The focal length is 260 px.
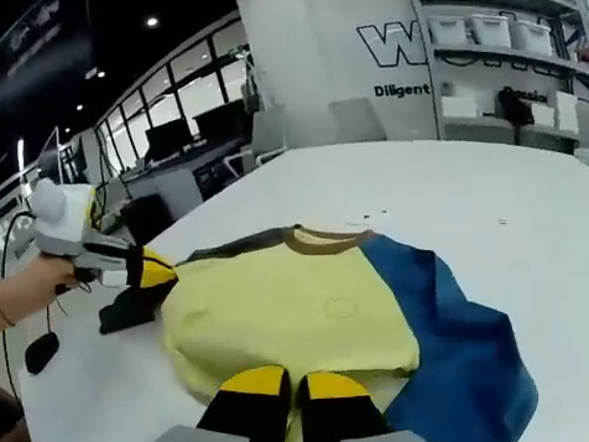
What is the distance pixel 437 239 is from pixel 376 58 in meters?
2.385

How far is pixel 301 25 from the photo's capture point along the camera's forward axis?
79.07 inches

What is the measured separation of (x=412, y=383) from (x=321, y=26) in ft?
8.913

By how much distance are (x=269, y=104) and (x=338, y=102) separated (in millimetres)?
833

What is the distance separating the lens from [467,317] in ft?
0.601

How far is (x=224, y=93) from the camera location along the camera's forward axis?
3.302 metres

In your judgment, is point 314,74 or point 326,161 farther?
point 314,74

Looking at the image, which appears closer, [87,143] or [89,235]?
[89,235]

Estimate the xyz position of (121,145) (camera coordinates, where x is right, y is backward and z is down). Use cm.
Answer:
(-381.6, -475.4, -180.0)

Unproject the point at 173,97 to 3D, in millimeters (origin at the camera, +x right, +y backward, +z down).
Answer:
(-1975, -3685, -2121)

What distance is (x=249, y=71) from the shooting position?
2.206 m

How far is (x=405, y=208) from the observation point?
1.350 ft

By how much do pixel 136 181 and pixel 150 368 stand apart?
2.564 m

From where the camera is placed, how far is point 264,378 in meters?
0.085

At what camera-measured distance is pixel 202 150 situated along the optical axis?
7.581ft

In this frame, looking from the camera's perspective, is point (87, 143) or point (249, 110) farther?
point (87, 143)

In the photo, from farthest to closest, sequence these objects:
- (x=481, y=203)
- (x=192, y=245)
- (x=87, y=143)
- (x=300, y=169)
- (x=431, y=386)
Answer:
1. (x=87, y=143)
2. (x=300, y=169)
3. (x=192, y=245)
4. (x=481, y=203)
5. (x=431, y=386)

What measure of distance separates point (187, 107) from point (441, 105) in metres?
3.628

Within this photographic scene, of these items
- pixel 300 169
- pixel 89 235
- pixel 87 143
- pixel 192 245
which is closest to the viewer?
pixel 89 235

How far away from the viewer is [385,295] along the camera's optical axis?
0.813 ft

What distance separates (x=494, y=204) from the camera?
35.4 centimetres

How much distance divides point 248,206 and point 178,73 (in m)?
4.061

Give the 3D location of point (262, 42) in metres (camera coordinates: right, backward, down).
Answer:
(-0.296, -2.147, -1.787)
